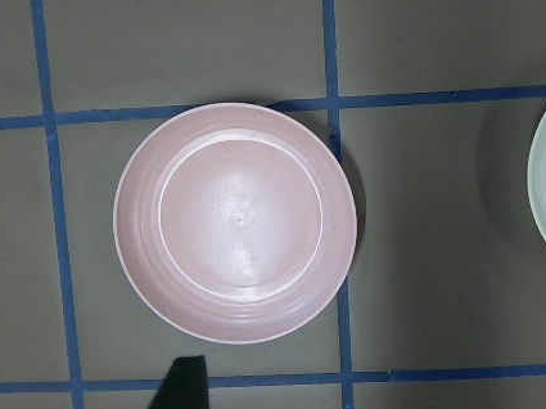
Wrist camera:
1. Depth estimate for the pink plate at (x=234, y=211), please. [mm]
Measured from the camera, the pink plate is 512 mm away.
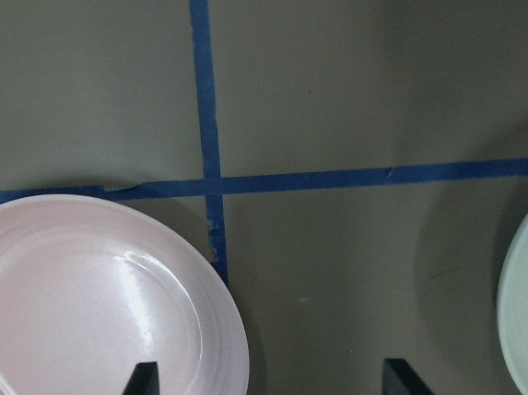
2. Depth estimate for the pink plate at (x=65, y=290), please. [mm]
Measured from the camera, the pink plate is 266 mm away.
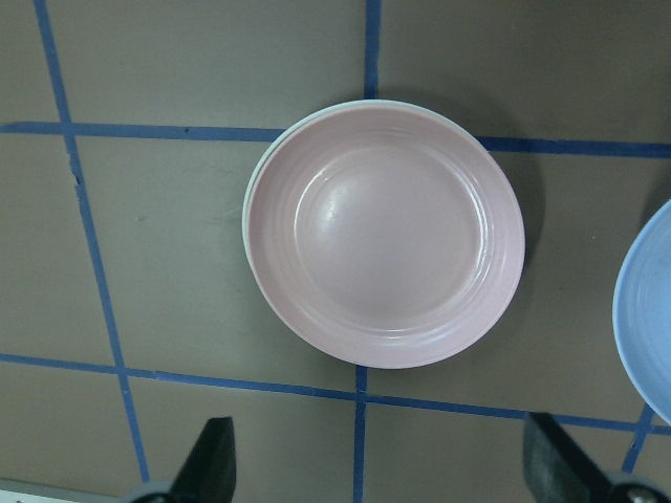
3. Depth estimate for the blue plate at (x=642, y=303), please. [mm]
Measured from the camera, the blue plate at (x=642, y=303) is 361 mm away.
